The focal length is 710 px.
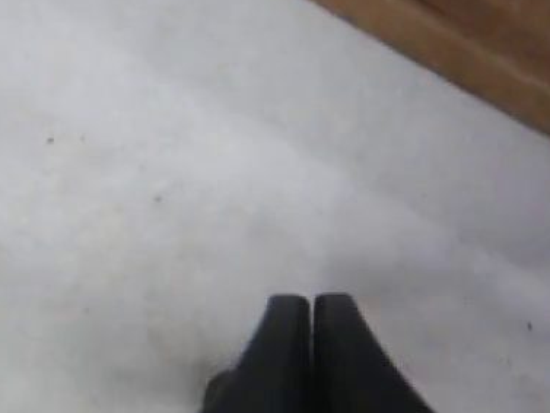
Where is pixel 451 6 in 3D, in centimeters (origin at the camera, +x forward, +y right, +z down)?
(12.5, 3.2, -3.6)

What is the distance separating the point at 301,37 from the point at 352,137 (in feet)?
0.070

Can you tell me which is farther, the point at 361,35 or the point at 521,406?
the point at 521,406

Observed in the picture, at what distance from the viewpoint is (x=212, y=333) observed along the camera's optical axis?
0.146 meters

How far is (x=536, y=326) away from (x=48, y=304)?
0.097 meters

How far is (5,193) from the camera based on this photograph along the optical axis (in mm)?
138

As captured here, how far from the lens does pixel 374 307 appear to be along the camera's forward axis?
5.65 inches

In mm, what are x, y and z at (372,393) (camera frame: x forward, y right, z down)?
(86, 12, 22)

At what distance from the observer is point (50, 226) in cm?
14.0

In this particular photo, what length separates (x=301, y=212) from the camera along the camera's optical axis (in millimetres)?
138

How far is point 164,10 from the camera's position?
0.128m

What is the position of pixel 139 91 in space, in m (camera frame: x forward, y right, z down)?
(0.132, -0.025, -0.021)

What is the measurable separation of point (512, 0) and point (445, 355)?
0.071 m

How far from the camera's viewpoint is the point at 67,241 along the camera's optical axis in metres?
0.141

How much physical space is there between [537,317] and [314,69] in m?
0.067

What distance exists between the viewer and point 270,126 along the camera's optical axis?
0.134 m

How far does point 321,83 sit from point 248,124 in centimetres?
1.6

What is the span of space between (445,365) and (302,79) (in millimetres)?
65

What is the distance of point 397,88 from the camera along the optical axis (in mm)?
131
